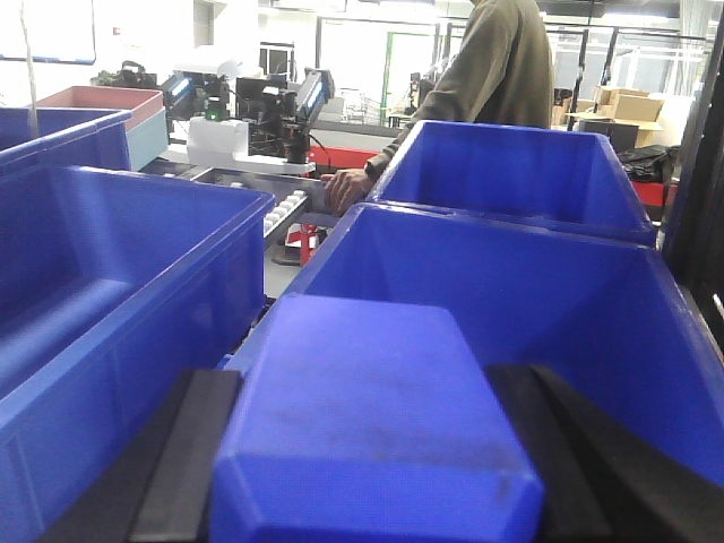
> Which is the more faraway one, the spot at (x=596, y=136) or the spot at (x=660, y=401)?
The spot at (x=596, y=136).
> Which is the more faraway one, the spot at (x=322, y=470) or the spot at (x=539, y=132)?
The spot at (x=539, y=132).
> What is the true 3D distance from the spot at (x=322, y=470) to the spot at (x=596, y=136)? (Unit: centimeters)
108.0 cm.
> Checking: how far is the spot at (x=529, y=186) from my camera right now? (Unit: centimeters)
107.5 cm.
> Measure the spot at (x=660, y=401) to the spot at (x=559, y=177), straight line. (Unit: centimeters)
64.4 cm.
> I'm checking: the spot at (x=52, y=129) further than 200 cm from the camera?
No.
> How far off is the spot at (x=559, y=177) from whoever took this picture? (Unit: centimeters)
105.9 cm.
